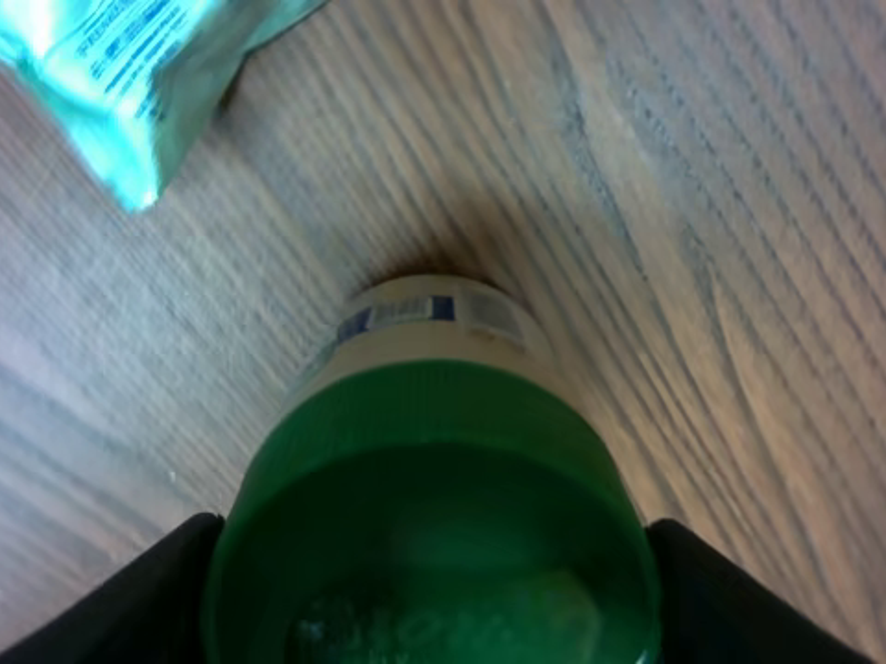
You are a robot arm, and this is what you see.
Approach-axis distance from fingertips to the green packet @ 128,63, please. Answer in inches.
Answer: 1.7in
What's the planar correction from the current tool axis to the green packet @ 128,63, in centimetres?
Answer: left by 5.8cm, up by 7.0cm
